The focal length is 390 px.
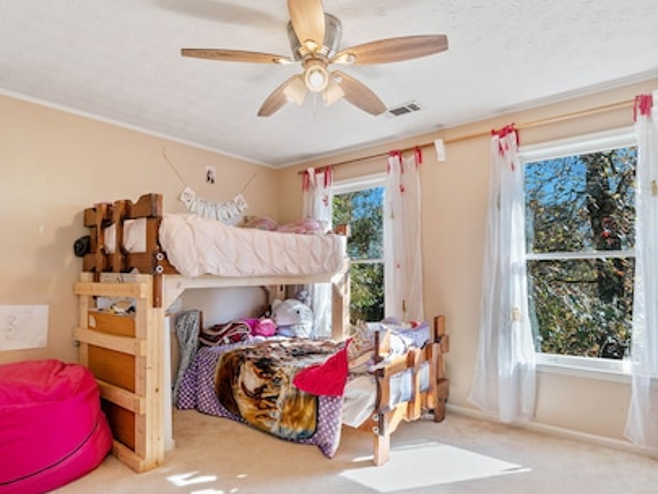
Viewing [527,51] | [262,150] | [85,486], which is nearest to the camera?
[85,486]

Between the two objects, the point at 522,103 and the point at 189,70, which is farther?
the point at 522,103

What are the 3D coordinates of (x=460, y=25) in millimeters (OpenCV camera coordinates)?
(651, -1091, 2124)

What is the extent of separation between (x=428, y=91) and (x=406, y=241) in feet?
3.96

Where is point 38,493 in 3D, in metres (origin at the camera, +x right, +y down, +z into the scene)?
(-1.53, 1.30, 1.90)

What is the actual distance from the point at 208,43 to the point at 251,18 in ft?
1.10

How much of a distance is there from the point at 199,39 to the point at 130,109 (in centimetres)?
122

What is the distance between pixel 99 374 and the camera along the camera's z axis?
265cm

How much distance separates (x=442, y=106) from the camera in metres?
3.08

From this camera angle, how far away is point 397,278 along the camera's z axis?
3507 millimetres

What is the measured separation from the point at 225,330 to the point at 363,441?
159cm

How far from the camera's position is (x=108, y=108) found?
120 inches

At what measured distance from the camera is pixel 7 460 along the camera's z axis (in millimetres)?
1842

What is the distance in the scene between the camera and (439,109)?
3.14 metres

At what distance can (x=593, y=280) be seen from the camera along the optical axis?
286 cm

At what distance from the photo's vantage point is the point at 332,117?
10.6ft

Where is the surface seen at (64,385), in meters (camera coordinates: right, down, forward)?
(-1.53, 0.81, 2.15)

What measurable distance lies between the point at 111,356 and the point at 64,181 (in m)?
1.38

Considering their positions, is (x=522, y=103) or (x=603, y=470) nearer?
(x=603, y=470)

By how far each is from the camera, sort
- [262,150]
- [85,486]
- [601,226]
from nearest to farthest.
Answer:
1. [85,486]
2. [601,226]
3. [262,150]

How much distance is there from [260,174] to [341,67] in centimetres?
222

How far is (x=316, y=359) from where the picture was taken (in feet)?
9.30

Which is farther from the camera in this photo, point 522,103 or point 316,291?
point 316,291
